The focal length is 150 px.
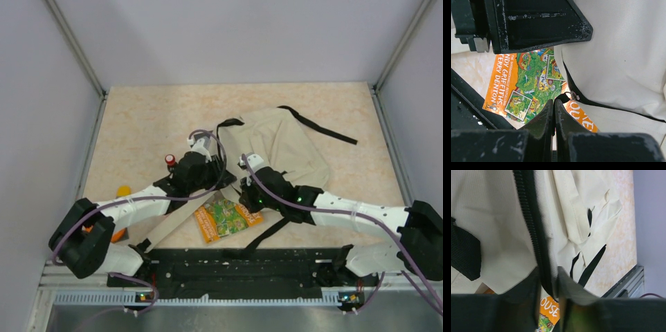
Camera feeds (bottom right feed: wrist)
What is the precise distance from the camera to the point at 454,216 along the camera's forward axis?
0.137 metres

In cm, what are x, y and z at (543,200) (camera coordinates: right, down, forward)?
(-1.1, -3.6, 10.4)

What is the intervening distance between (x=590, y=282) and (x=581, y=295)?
0.326 m

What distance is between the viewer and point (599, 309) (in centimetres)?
4.1

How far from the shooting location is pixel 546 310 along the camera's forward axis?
0.818 ft

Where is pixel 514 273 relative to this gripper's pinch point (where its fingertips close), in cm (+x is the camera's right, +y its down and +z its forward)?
(-4.7, 0.9, 3.5)

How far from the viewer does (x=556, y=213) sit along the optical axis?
0.233 m

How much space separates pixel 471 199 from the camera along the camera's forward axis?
14.4cm

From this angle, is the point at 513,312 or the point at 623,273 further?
the point at 623,273

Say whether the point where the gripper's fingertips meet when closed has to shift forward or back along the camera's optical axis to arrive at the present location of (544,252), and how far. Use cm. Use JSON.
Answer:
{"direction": "back", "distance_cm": 3.6}

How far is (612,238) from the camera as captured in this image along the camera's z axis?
468mm

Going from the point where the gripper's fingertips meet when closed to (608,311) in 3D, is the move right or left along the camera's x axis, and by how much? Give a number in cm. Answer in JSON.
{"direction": "right", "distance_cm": 2.2}

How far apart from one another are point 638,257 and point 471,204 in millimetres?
732

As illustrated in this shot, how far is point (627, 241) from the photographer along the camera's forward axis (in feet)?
1.830

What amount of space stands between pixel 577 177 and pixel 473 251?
19.8cm

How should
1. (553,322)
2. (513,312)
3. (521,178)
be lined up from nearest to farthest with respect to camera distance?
(513,312)
(521,178)
(553,322)

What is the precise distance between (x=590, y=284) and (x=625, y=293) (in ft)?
0.768

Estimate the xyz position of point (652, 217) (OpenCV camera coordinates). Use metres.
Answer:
(0.391, -0.140, 0.624)

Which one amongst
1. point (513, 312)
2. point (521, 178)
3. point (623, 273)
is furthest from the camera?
point (623, 273)

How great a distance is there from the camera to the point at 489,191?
0.155m

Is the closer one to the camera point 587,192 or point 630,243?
point 587,192

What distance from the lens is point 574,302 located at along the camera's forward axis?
6.2cm

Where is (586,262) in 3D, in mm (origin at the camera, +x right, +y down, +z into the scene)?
(60, 25, 314)

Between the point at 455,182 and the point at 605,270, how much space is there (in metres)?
0.415

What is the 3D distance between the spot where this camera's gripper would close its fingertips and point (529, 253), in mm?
55

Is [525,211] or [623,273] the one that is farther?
[623,273]

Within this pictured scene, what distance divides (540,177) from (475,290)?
0.472 ft
